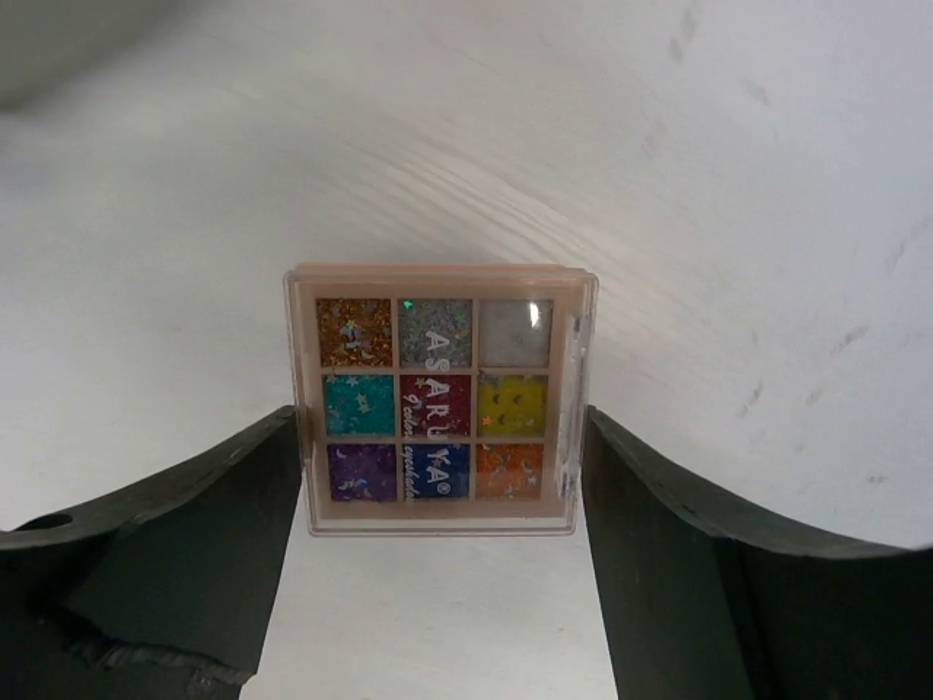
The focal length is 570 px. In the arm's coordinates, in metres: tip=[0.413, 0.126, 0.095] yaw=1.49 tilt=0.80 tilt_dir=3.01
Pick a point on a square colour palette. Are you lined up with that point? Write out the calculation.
Square colour palette: pixel (440, 401)
Where the gripper would land if lowered straight down: (442, 416)
Offset right in the image ≈ 0.000 m
Offset up in the image ≈ 0.005 m
Image right, in the arm's axes = (cos(yaw), sin(yaw)) = (cos(1.49), sin(1.49)) = (0.081, 0.997)
Image up, in the arm's axes = (-sin(yaw), cos(yaw)) = (-0.997, 0.081)
Move = offset right × image right + offset up × image up = 0.000 × (0.081, 0.997) + 0.005 × (-0.997, 0.081) = (-0.005, 0.000) m
Target = tip + move = (0.413, 0.126) + (-0.005, 0.000) = (0.408, 0.126) m
Length of the move = √((-0.005)² + 0.000²) = 0.005 m
Lined up (within 0.02 m)? 0.005 < 0.02, so yes
